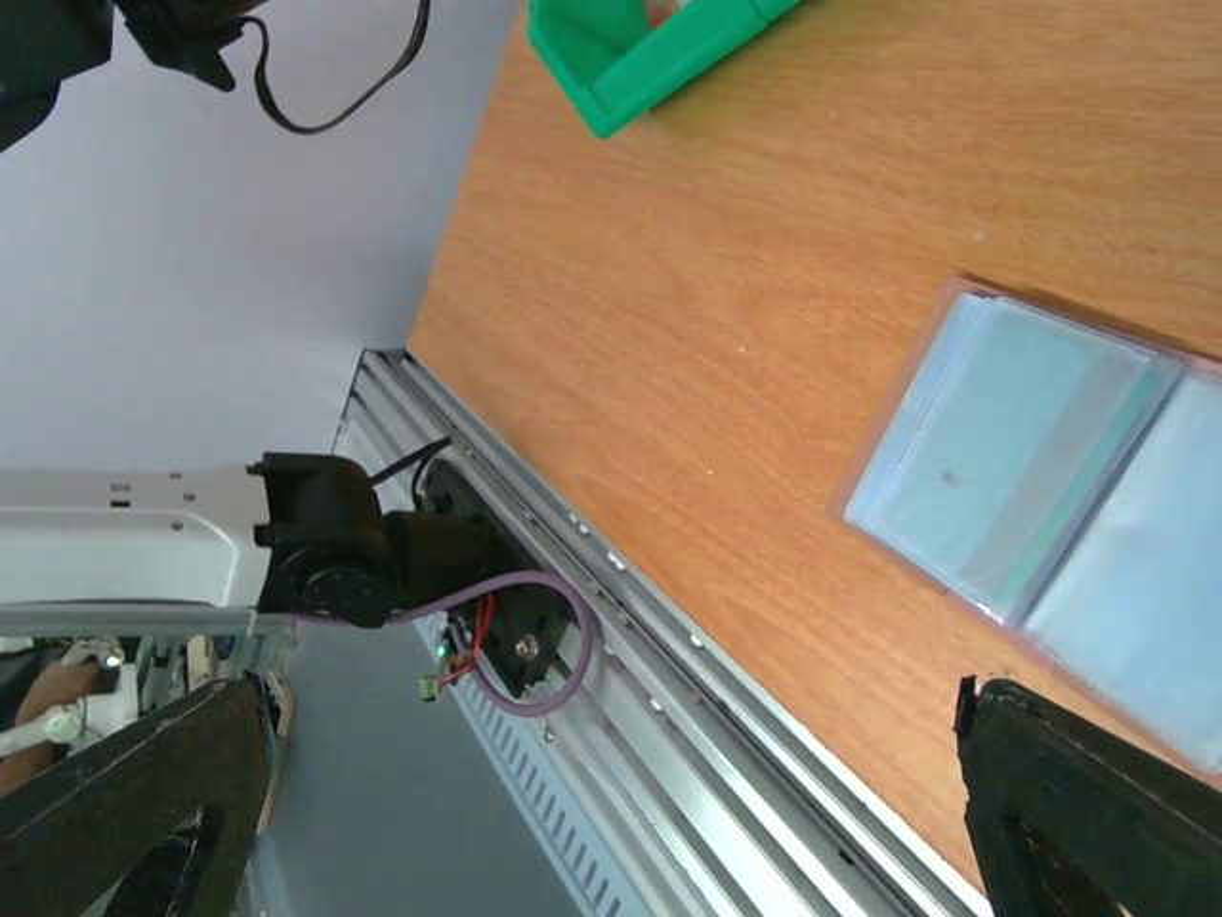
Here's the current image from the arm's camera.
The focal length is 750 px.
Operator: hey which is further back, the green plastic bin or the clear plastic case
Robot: the green plastic bin
